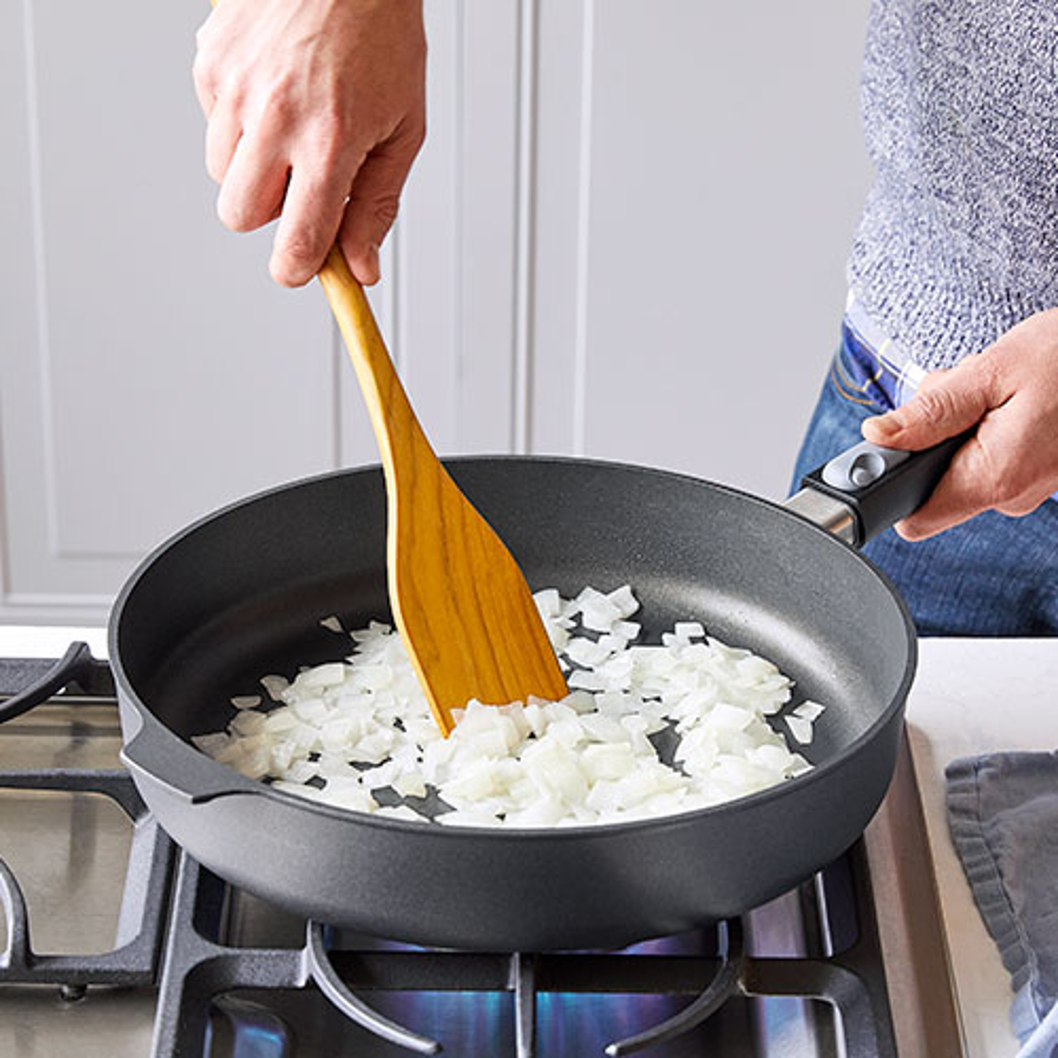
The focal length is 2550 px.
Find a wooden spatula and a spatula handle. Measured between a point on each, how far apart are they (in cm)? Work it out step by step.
Wooden spatula: at (443, 549), depth ≈ 96.6 cm
Spatula handle: at (371, 362), depth ≈ 95.8 cm
Gap across the image ≈ 7.5 cm
Depth gap = 96.6 − 95.8 = 0.8 cm
Straight-line distance = √(gap across the image² + depth gap²) = √(7.5² + 0.8²) = 7.5 cm
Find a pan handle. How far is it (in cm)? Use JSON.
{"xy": [870, 487], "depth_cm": 95.1}
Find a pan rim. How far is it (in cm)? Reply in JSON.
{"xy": [502, 834], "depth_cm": 76.6}
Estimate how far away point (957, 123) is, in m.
1.11
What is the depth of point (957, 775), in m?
0.92
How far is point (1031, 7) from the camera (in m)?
1.06
